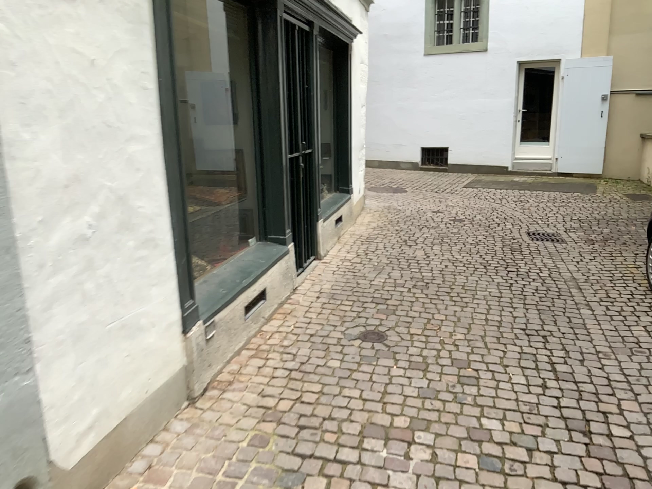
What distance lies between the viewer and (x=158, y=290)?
96.8 inches

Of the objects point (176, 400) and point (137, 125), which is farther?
point (176, 400)

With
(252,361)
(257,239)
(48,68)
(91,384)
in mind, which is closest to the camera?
(48,68)

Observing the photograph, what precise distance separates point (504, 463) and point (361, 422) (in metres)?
0.65

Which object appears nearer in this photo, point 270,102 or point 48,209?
point 48,209

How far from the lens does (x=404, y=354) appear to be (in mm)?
3311

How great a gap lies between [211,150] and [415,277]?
6.80 ft

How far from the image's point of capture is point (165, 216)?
253 centimetres

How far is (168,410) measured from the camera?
2.56 metres

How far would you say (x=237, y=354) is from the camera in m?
3.31

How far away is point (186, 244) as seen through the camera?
2.71 m

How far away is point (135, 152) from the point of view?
2266 millimetres

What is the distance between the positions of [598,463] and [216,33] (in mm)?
3477

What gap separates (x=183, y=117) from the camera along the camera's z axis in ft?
13.2

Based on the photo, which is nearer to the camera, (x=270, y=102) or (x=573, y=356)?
(x=573, y=356)

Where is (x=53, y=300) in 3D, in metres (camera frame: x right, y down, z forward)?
(-0.89, 0.19, 1.81)

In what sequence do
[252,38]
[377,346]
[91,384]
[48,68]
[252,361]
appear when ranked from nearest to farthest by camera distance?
[48,68], [91,384], [252,361], [377,346], [252,38]

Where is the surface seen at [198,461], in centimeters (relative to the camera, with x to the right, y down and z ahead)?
(-51, 90, 227)

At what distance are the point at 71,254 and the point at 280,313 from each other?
2.22 metres

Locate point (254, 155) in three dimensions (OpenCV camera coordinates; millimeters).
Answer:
(-492, -667, 4062)

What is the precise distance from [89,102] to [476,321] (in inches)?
114

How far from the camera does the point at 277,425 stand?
2.54m

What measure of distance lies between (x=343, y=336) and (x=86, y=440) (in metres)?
1.86
